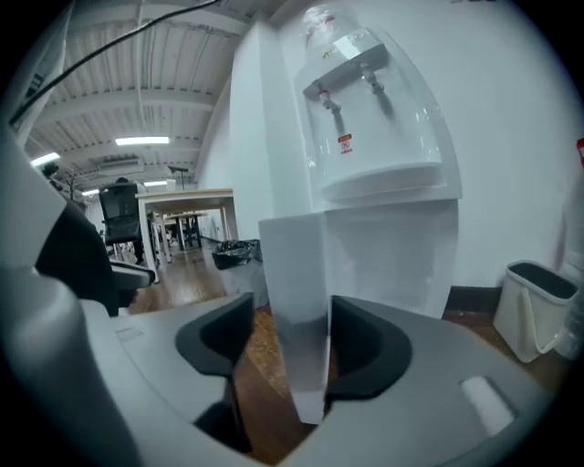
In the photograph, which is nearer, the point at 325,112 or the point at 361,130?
the point at 361,130

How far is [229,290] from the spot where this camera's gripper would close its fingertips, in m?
0.515

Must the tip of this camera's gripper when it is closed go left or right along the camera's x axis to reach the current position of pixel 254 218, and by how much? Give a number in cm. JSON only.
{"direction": "left", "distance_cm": 21.2}

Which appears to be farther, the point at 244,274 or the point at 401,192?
the point at 244,274

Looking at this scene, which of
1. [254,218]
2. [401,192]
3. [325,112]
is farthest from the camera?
[254,218]

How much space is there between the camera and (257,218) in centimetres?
72.8

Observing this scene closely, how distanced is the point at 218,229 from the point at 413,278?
2.793 meters

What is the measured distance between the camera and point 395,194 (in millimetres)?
195

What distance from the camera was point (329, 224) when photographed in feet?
1.063

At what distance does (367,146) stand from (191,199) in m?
1.324

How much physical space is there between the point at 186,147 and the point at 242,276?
4218mm

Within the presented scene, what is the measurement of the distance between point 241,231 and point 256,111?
761 millimetres

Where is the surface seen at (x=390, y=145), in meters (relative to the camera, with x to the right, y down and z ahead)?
(0.185, -0.163, 0.206)

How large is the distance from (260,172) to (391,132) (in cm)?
57.7

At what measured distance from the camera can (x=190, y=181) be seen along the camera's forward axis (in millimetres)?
3727

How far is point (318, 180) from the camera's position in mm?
318

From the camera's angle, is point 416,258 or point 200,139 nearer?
point 416,258

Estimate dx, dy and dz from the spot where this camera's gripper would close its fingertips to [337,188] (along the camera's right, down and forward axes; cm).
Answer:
(9.6, -13.9, 16.0)

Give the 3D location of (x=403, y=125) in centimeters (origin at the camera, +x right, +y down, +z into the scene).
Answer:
(20.5, -19.6, 17.5)

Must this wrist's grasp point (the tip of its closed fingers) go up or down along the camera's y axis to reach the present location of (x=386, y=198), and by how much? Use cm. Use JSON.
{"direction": "up", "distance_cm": 10.9}

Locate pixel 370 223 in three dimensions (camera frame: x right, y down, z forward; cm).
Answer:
(16.1, -1.5, 26.6)

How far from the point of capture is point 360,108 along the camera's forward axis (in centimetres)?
22.4

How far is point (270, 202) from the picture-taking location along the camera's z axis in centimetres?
61.4

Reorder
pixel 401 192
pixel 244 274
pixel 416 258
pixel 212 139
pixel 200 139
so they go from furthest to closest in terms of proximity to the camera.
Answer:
1. pixel 200 139
2. pixel 212 139
3. pixel 244 274
4. pixel 416 258
5. pixel 401 192

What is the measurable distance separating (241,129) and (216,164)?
1569 mm

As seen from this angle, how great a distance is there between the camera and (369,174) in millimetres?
209

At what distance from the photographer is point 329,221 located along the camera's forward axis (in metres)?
0.321
